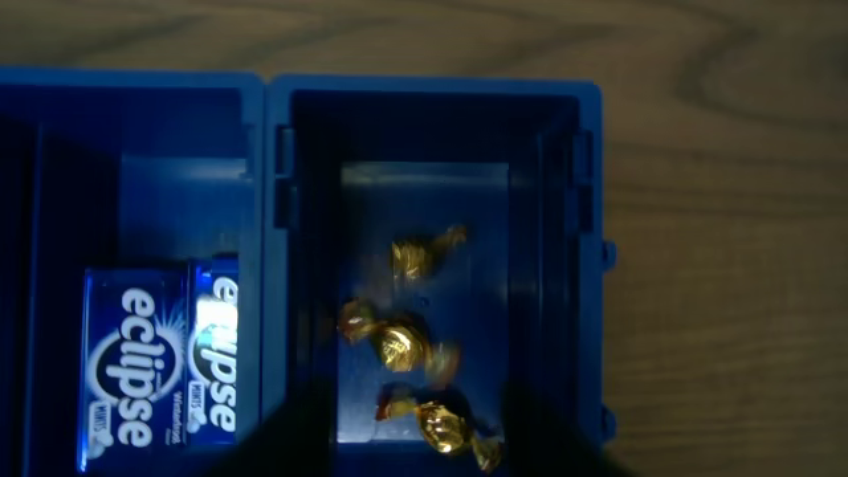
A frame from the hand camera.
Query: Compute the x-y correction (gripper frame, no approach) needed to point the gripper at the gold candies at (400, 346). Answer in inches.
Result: 0.4 to the left; 2.4 down
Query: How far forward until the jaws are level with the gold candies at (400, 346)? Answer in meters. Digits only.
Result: 0.077
